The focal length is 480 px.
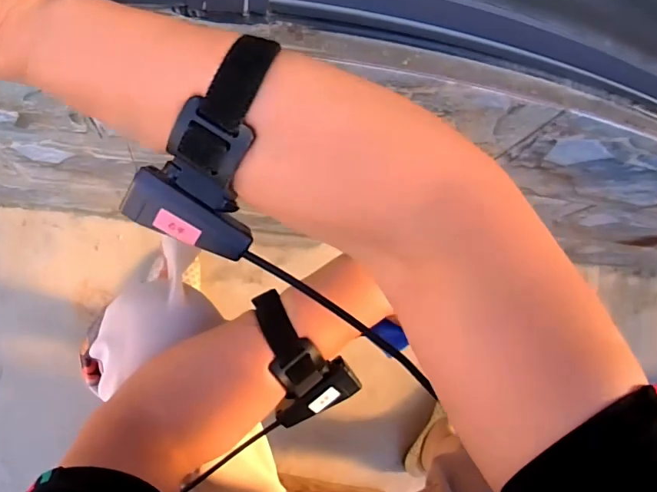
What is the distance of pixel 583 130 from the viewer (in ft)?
1.229

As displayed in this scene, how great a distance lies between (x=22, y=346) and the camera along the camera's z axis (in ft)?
2.428

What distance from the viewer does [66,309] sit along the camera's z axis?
77.2 cm

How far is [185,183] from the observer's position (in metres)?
0.228

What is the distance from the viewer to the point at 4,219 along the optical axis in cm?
76.3

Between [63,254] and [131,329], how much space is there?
21.37 inches

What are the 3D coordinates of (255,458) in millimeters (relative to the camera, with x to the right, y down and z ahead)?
(-61, 214, 439)

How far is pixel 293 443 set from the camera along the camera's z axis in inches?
33.20

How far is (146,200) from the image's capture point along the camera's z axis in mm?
230

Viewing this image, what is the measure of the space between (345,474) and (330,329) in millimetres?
642

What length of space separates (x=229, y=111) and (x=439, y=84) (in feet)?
0.613

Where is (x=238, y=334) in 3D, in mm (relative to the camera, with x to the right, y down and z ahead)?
(-66, 67, 348)

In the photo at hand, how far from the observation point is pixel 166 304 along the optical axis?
0.366m

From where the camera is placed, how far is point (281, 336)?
0.329m

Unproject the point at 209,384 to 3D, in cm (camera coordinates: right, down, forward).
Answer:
(-8.3, 10.3, 32.9)
